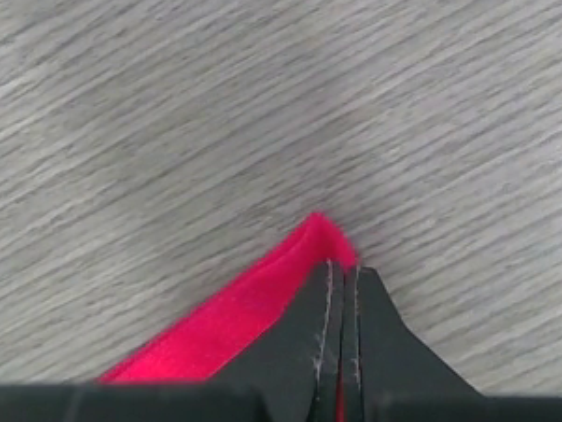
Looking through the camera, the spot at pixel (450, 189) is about 0.15 m away.
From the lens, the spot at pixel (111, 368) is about 0.17 m away.
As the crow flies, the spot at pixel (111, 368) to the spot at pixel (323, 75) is 0.08 m.
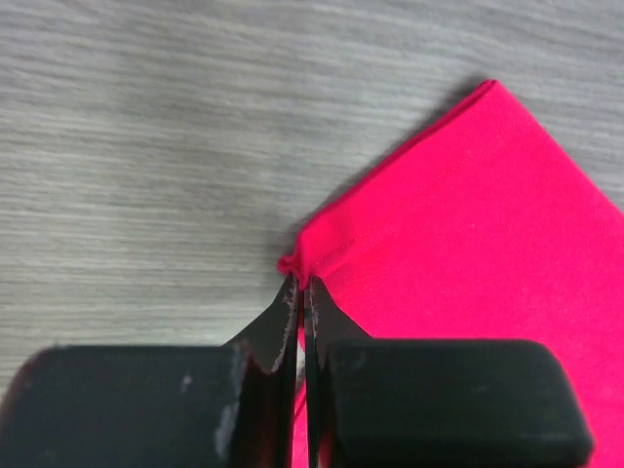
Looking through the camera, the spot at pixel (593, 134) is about 0.15 m away.
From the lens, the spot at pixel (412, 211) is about 0.15 m away.
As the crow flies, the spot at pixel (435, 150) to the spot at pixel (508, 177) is 0.03 m.
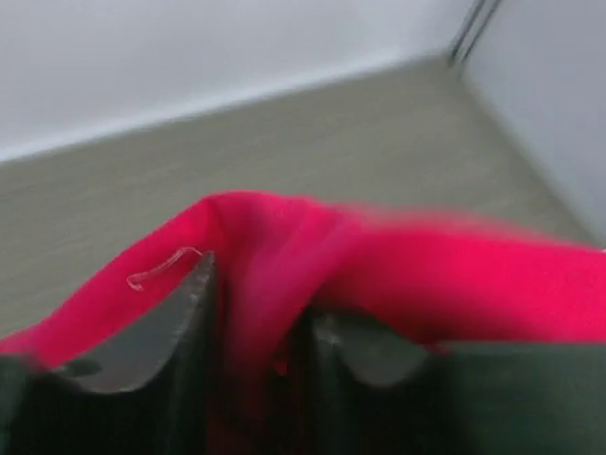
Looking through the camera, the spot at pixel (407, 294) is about 0.11 m away.
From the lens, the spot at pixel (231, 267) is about 0.14 m away.
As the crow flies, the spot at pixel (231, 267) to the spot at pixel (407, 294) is 0.05 m.
